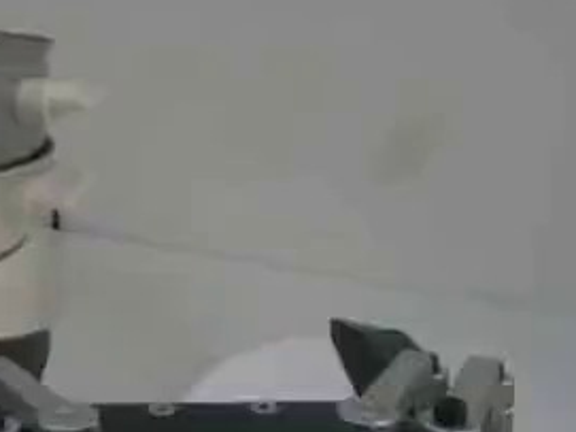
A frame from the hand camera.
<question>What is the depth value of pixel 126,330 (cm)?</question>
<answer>Roughly 54 cm.</answer>
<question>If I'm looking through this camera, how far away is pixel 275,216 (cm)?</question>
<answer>The depth is 73 cm.</answer>
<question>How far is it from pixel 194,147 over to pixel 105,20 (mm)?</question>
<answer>Around 163 mm, point to point.</answer>
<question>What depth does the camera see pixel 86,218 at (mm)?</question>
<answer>About 744 mm.</answer>
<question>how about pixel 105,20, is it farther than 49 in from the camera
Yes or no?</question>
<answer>no</answer>
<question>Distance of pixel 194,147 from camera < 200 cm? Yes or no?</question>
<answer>yes</answer>
